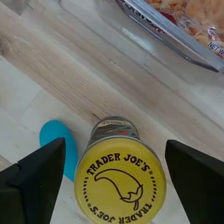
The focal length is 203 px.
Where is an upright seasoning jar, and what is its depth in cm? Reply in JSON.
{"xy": [120, 176], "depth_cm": 9.3}
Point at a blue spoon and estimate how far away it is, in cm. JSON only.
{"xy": [54, 131], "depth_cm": 20.7}
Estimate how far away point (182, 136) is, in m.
0.206
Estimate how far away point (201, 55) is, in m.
0.098
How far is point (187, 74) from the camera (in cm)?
19.9
